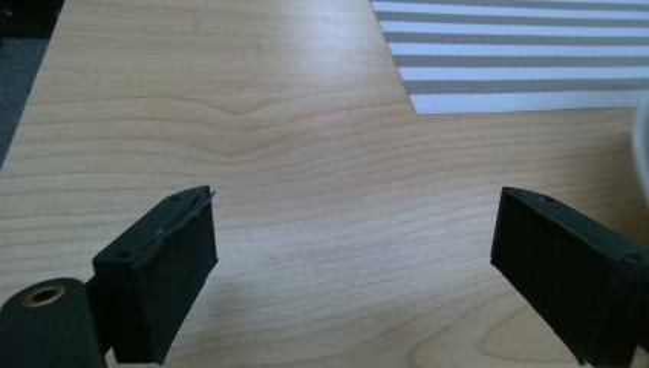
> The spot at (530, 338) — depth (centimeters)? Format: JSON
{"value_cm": 12.6}
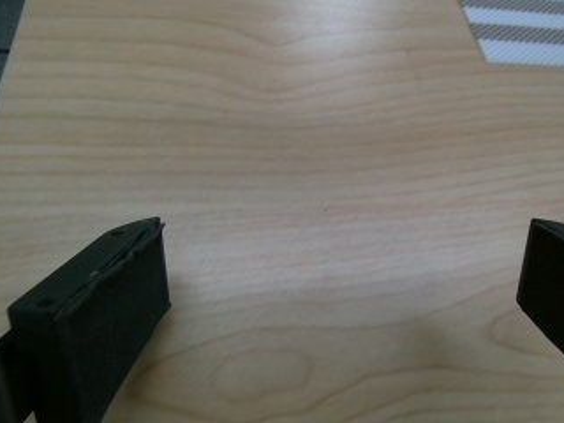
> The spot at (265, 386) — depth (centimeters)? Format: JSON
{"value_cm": 9.9}
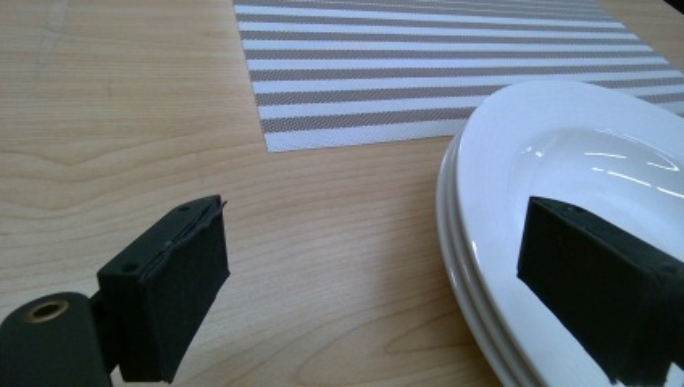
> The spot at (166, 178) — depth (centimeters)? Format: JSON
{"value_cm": 17.2}
